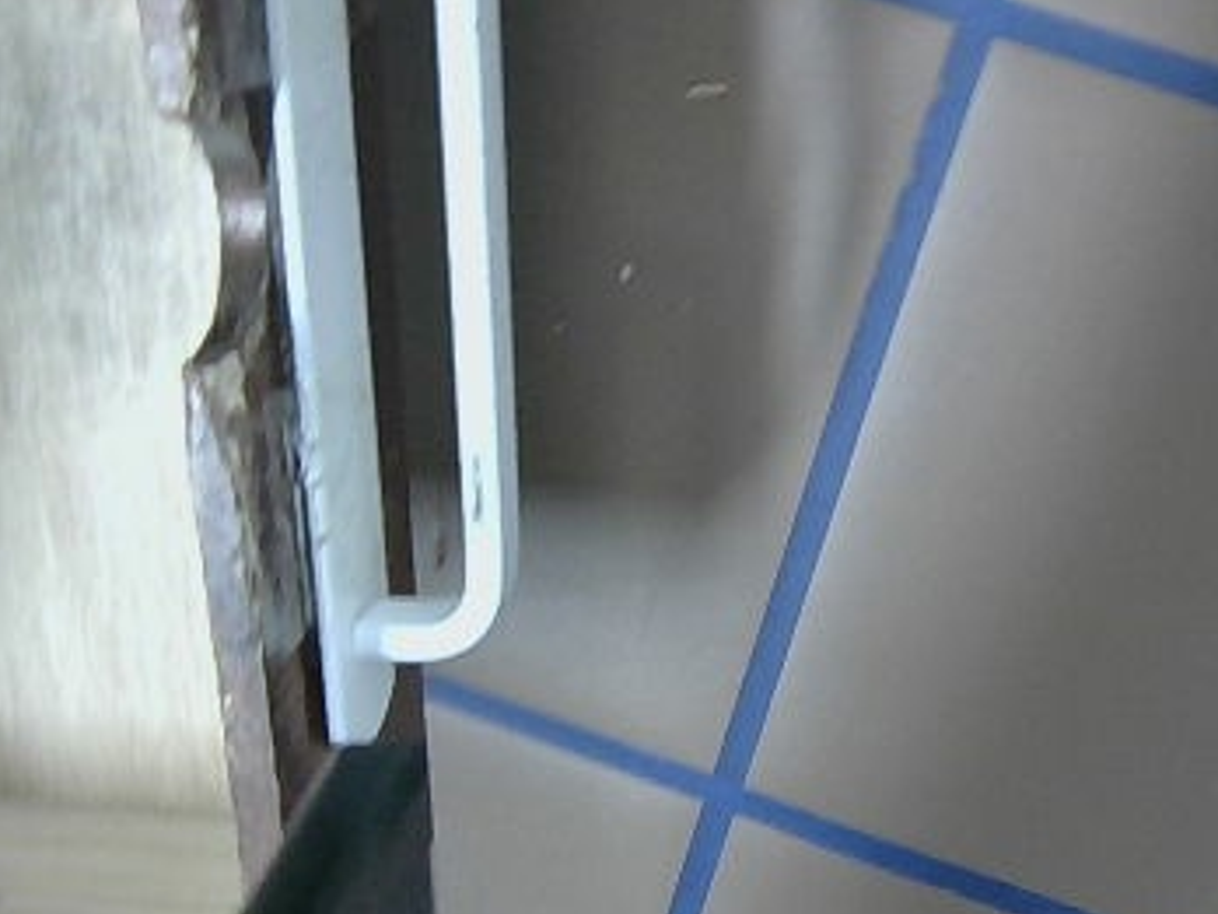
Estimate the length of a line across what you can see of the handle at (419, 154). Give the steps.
Real size: about 3.8 cm
Edges: (275, 165), (502, 149)
Size in the image = sqrt((502 - 275)^2 + (165 - 149)^2) = 228 px
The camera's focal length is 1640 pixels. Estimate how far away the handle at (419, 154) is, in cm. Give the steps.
Distance from the camera = focal length * real size / size in the image = 1640 * 3.8 / 228 = 27.3 cm
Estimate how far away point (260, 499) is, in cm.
27.9
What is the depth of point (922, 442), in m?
0.43
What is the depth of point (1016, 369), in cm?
42.3
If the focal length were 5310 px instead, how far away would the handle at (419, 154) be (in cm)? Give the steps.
Distance from the camera = focal length * real size / size in the image = 5310 * 3.8 / 228 = 88.5 cm
